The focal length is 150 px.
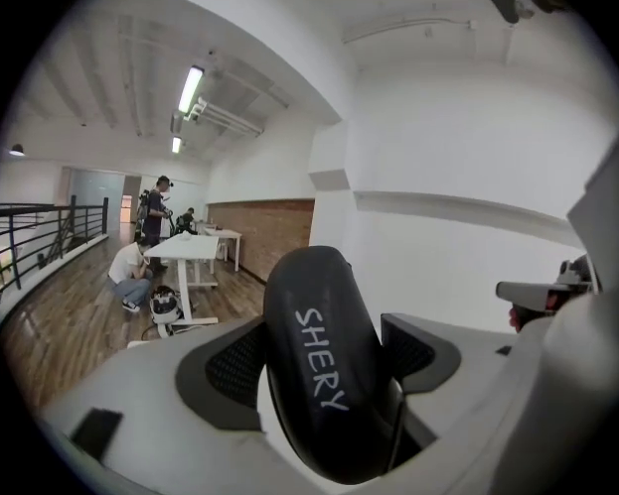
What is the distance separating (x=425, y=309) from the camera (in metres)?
0.98

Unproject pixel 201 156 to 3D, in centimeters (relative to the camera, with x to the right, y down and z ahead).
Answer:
(-355.2, -296.4, 382.1)

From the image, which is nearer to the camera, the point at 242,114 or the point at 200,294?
the point at 200,294

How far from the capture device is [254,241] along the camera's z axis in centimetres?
248.1

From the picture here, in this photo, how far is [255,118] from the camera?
2.28 meters

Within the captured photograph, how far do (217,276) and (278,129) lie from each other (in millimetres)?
2631

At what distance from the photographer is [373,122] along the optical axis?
1.05 metres

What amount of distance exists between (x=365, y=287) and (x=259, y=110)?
3.25 metres

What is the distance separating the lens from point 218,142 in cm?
310.0

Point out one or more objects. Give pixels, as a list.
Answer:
- glasses case (318, 390)

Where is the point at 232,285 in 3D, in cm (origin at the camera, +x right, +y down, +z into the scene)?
(-114.9, 57.1, 208.9)

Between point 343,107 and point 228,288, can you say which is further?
point 228,288

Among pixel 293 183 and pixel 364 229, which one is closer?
pixel 364 229

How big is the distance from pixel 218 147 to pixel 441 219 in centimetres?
505.0

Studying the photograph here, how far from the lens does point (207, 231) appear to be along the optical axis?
252.1cm

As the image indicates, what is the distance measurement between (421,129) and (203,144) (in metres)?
4.88

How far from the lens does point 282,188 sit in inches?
76.23

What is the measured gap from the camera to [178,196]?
367.5 cm
